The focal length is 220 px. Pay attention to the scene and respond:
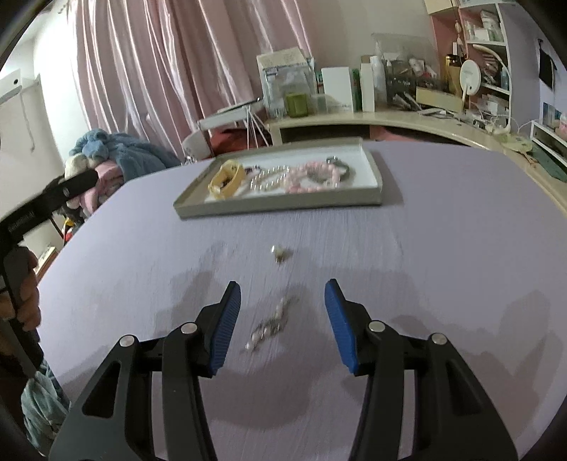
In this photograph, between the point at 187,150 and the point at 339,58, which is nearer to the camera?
the point at 187,150

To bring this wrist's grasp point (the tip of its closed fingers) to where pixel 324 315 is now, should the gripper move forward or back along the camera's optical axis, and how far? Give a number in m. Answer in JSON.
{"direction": "forward", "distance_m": 0.034}

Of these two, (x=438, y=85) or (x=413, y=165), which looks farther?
(x=438, y=85)

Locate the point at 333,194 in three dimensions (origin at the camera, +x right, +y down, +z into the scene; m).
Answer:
(0.059, -0.042, 0.249)

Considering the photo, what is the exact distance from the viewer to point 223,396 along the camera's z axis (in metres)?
0.12

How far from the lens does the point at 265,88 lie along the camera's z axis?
2.484 ft

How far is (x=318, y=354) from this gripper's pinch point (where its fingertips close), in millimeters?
59

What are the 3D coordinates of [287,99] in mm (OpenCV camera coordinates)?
(15, -485, 703)

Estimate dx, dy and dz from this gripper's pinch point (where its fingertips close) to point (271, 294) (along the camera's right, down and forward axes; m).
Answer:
(-0.011, 0.020, 0.059)

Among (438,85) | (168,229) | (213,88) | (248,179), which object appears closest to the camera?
(168,229)

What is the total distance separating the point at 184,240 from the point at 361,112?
782mm

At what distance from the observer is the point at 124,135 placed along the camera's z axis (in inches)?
39.51

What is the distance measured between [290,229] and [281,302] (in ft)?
0.31

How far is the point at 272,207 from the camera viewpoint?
10.87 inches

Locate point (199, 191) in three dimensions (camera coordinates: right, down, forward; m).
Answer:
(-0.148, -0.069, 0.363)

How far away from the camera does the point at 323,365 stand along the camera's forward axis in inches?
5.19

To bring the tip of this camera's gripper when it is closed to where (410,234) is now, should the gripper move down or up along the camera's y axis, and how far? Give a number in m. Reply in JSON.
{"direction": "up", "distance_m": 0.033}

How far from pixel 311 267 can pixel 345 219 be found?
0.251ft

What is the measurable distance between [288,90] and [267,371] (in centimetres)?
85.4

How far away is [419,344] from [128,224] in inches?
18.94

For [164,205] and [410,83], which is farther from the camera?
[410,83]

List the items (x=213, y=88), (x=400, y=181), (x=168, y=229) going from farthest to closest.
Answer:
1. (x=213, y=88)
2. (x=168, y=229)
3. (x=400, y=181)

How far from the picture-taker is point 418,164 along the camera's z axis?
314mm

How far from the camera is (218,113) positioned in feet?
2.60

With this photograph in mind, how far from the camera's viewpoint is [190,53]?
2.563ft

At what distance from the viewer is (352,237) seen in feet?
0.72

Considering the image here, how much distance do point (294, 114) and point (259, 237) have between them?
2.157ft
